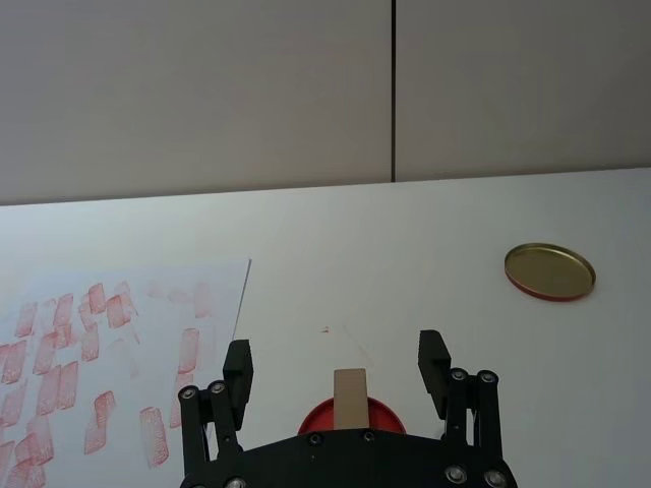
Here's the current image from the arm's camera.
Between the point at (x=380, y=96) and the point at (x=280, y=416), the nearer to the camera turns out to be the point at (x=280, y=416).
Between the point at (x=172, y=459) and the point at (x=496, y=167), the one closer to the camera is the point at (x=172, y=459).
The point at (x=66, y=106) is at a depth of 0.426 metres.
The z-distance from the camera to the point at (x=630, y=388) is 0.250 metres.
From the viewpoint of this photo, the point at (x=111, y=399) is 0.273 metres away.
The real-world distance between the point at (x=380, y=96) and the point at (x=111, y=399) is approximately 0.357 metres.
